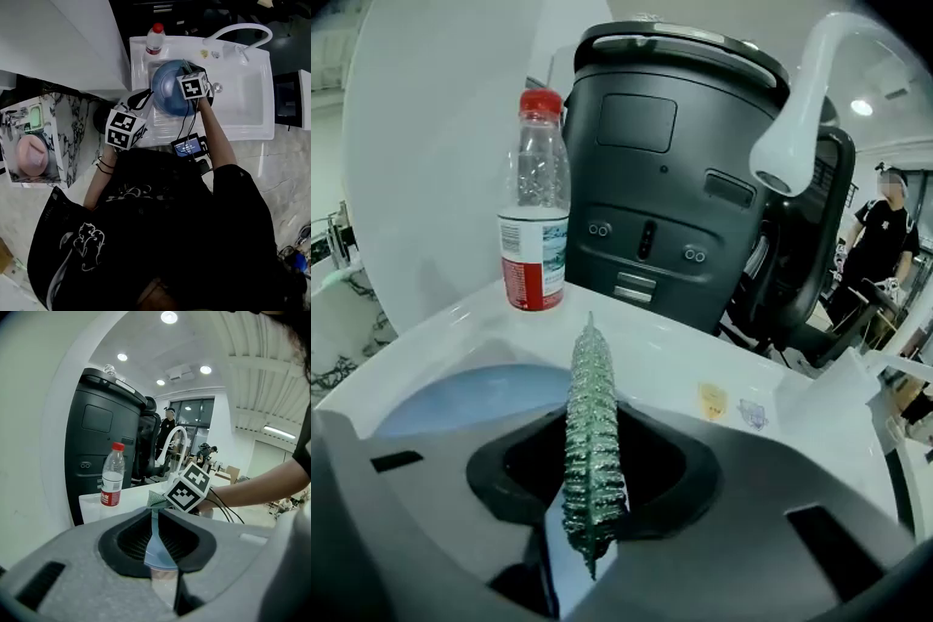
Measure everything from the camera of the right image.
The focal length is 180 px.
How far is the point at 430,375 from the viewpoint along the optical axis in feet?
0.37

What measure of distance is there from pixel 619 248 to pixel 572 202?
16.5 cm

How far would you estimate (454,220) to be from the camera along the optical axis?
6.70 inches

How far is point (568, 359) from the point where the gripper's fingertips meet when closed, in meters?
0.08

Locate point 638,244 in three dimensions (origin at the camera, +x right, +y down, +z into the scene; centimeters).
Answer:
(4.1, -15.6, 42.2)

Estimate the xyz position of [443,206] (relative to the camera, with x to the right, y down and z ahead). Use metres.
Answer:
(-0.218, -0.136, 0.147)

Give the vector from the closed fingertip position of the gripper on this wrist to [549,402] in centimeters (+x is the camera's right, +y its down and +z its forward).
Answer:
(-3.9, 2.8, 3.8)

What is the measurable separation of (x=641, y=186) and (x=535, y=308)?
348 millimetres

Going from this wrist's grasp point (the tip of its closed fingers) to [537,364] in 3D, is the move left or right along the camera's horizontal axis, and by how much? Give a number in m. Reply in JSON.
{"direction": "left", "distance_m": 0.061}

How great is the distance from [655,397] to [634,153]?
0.44 metres

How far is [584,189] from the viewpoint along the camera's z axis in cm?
37.9

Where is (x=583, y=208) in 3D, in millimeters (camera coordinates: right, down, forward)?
(-87, -249, 402)

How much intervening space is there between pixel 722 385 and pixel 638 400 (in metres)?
0.10

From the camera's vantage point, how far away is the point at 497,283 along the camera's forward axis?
0.760 feet

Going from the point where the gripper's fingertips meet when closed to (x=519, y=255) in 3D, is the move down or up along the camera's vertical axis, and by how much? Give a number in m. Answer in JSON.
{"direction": "up", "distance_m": 0.100}

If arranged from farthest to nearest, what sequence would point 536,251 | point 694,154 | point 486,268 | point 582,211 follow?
point 582,211
point 694,154
point 486,268
point 536,251

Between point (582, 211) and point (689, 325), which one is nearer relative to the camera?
point (582, 211)

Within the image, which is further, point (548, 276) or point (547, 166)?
point (548, 276)

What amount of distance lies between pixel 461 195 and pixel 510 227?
15.5 cm

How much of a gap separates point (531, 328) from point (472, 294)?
10.9cm

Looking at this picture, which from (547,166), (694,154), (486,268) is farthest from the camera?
(694,154)

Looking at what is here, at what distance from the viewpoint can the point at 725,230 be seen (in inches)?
14.92

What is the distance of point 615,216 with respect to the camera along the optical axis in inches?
15.69

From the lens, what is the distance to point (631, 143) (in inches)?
12.10

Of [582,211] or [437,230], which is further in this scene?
[582,211]

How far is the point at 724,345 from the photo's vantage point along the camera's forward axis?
0.23 meters

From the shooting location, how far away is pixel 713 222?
14.66 inches
